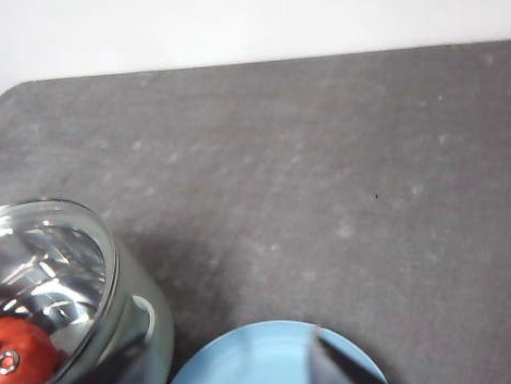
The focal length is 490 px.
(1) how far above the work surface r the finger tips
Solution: 11.0 inches
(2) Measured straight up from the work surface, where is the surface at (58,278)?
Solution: 2.4 inches
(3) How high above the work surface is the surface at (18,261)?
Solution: 3.8 inches
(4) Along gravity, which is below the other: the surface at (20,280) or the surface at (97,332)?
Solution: the surface at (20,280)
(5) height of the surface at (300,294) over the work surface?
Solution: 0.0 inches
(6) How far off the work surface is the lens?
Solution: 15.4 inches
